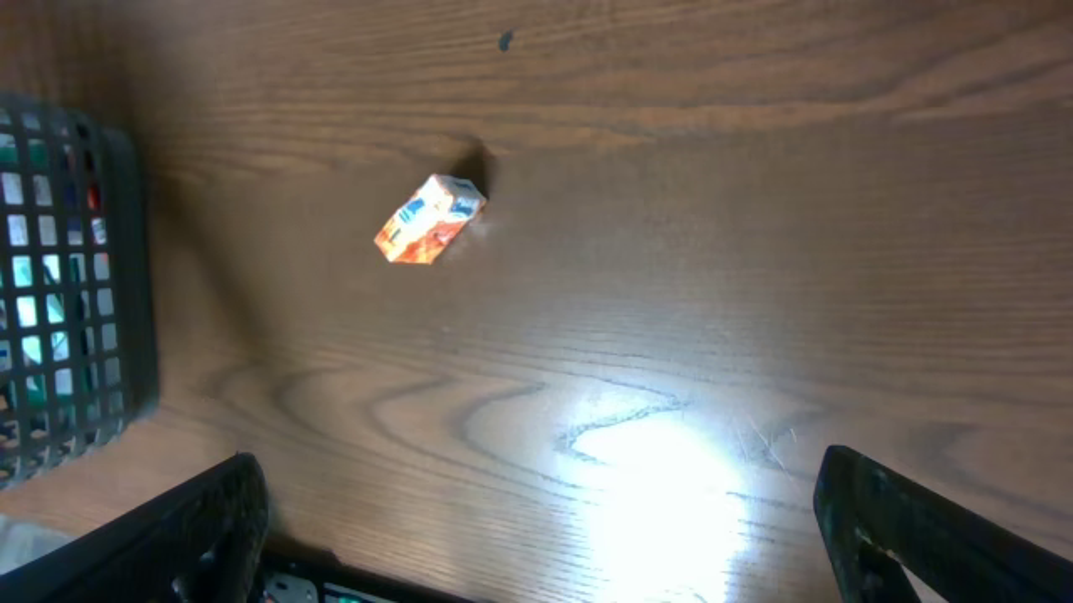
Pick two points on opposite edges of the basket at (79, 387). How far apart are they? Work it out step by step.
Real size ≈ 35.0 cm
Edge pixels: (78, 113), (78, 456)
Apparent size = 456 − 113 = 343 px
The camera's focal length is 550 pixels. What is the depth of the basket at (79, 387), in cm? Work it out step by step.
Depth = focal length × real size / apparent size = 550 × 35.0 / 343 = 56.1 cm
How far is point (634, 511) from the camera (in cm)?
40.9
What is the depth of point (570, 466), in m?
0.426
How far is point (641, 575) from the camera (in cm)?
41.3
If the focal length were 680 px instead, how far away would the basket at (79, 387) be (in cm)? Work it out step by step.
Depth = focal length × real size / apparent size = 680 × 35.0 / 343 = 69.4 cm
